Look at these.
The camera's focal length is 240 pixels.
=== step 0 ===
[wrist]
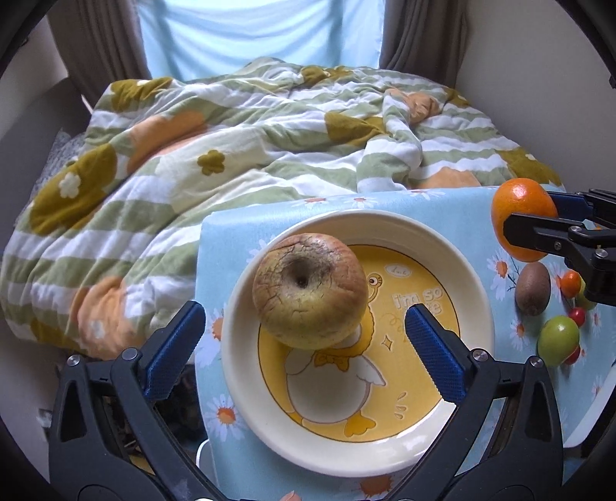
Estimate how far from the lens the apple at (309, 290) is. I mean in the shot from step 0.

121 millimetres.

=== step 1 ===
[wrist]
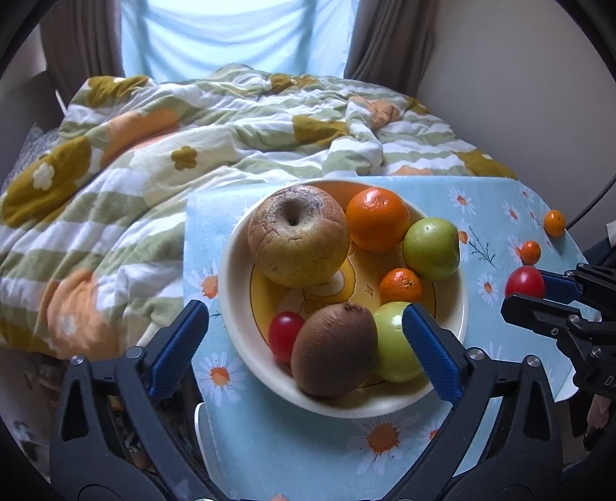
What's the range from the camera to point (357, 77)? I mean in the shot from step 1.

1160 millimetres.

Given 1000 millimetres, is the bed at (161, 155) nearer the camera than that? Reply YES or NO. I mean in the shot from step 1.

YES.

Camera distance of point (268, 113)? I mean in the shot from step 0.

622 millimetres.

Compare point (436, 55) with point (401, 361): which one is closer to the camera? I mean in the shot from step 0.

Point (401, 361).

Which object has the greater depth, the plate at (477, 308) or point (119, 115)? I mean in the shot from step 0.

Point (119, 115).

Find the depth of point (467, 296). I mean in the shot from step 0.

157 millimetres.

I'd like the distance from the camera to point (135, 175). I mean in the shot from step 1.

423 millimetres.

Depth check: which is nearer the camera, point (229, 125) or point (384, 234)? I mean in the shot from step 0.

Point (384, 234).

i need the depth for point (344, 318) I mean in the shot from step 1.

114 millimetres.

